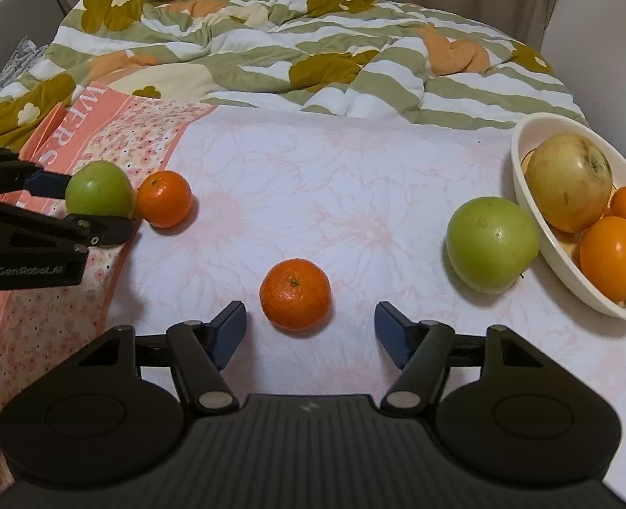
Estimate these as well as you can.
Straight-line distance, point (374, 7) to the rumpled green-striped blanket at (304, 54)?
42.9 cm.
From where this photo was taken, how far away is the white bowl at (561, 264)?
15.0 cm.
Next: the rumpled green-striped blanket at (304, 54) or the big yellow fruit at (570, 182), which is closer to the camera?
The big yellow fruit.
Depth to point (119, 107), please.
28.5 cm.
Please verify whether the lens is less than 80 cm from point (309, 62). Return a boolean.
True
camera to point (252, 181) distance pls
21.4 cm.
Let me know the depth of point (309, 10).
75.4 cm.
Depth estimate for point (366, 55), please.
59.8 cm.
